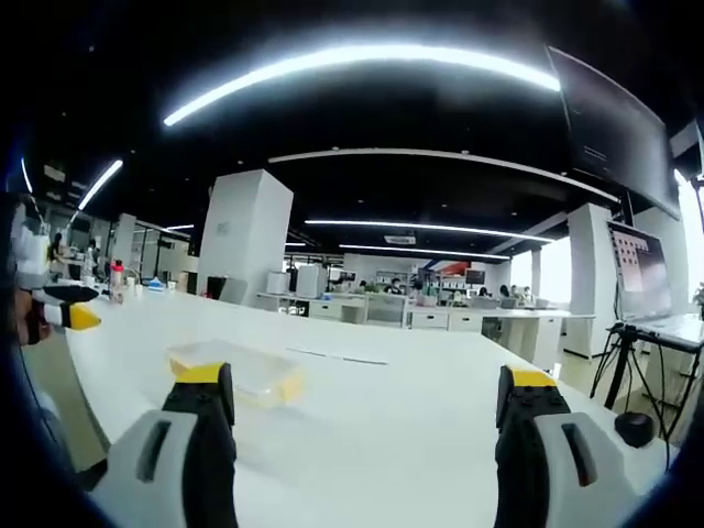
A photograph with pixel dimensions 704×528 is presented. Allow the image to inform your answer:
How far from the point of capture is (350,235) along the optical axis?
5.480 meters

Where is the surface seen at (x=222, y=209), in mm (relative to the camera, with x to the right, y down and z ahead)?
(-2188, -907, 3013)

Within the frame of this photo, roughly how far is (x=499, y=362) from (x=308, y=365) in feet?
1.802

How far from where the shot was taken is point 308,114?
2143mm

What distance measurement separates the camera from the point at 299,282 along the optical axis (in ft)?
9.083

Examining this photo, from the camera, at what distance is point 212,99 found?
1.359 meters

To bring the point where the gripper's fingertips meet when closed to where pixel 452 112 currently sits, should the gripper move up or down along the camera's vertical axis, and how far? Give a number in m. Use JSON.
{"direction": "up", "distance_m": 1.707}

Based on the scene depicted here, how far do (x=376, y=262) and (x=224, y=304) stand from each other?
14.876ft

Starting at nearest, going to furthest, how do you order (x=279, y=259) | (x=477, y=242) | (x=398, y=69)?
(x=398, y=69), (x=279, y=259), (x=477, y=242)

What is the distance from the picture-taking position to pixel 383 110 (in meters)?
2.064

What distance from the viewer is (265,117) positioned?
2.099m

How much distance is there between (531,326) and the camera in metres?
2.330

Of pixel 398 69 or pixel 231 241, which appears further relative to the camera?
pixel 231 241

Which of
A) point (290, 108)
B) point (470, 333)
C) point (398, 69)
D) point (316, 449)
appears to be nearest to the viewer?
point (316, 449)

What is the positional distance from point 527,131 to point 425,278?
4172 mm

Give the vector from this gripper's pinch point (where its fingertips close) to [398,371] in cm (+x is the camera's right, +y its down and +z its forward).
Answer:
(7.2, 20.0, 40.5)

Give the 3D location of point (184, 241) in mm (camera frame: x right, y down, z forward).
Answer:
(-5235, -782, 5202)

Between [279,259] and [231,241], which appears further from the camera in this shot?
[279,259]

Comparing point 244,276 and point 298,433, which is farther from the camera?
point 244,276

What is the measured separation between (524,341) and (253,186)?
14.418 ft

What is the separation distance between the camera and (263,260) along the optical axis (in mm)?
3254

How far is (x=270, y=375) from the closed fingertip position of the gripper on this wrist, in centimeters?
19.5

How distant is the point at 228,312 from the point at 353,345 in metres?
0.731

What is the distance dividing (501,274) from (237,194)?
6328 millimetres

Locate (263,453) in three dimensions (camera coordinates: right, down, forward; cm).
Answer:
(-11.4, 20.9, 18.0)

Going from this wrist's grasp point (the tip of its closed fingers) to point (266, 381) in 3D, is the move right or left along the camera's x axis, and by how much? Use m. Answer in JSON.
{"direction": "left", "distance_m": 0.127}

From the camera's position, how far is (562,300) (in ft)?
13.882
